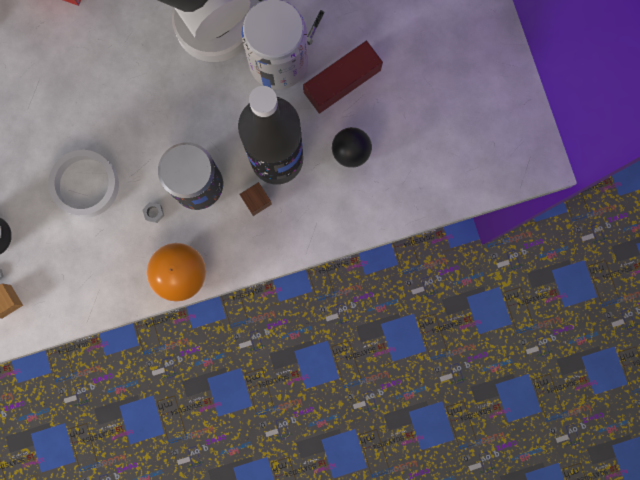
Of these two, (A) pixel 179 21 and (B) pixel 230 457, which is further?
(B) pixel 230 457

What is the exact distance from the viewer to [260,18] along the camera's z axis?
1075 millimetres

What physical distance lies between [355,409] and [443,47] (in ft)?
3.044

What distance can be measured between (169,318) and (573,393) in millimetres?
924

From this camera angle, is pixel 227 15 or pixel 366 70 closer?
pixel 227 15

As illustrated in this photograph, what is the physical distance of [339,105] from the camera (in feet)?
3.944

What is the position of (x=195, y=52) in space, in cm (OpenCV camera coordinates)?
(-17.7, -26.6, 117.9)

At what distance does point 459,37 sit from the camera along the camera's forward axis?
1214 mm

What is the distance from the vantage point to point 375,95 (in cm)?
120.4

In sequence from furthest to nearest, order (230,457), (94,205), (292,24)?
(230,457)
(94,205)
(292,24)

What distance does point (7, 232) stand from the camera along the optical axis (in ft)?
3.820

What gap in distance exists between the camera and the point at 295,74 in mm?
1158

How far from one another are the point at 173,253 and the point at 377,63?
388mm

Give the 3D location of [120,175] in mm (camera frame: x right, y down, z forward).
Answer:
(-286, -92, 1190)

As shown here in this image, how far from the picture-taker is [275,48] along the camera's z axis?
107.0cm

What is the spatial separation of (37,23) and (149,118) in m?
0.220

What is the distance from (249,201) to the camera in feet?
3.784

